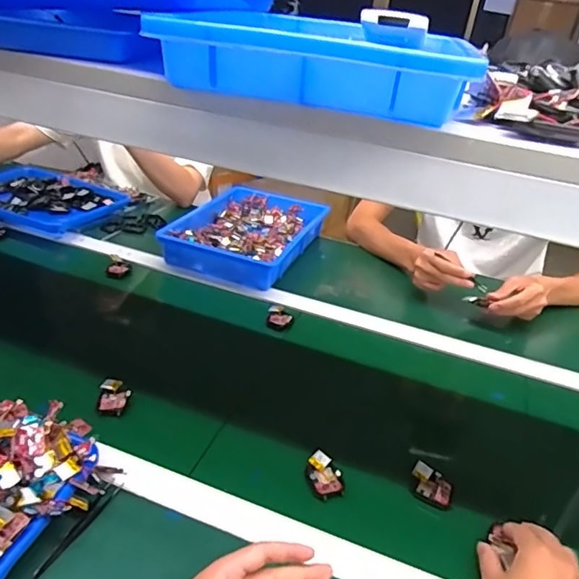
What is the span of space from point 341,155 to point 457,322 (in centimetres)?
69.4

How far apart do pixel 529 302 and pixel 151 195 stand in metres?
0.84

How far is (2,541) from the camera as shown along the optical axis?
448 mm

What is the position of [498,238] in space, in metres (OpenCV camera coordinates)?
(0.460, -0.113, 1.132)

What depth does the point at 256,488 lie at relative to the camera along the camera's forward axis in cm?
58.0

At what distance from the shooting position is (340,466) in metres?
0.60

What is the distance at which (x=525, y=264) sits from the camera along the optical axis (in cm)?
116.3

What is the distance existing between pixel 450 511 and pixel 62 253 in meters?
0.80

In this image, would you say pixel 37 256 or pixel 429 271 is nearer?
pixel 429 271

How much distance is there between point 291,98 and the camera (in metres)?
0.34

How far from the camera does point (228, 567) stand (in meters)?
0.42

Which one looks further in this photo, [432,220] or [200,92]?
[432,220]

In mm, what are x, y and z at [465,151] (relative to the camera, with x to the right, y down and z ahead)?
(113, -88, 331)

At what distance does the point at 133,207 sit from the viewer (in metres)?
1.13

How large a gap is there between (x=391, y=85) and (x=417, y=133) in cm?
3.6

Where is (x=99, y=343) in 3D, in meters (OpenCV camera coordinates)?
(-0.439, 0.125, 1.195)

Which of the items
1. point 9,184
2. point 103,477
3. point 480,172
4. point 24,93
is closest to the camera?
point 480,172

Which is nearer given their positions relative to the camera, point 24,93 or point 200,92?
point 200,92

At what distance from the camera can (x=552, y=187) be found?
0.32 m

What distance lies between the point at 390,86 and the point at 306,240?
0.73m

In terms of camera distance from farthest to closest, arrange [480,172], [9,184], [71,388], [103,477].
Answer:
[9,184], [71,388], [103,477], [480,172]

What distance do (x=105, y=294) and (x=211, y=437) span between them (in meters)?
0.71

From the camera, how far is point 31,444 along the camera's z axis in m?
0.52
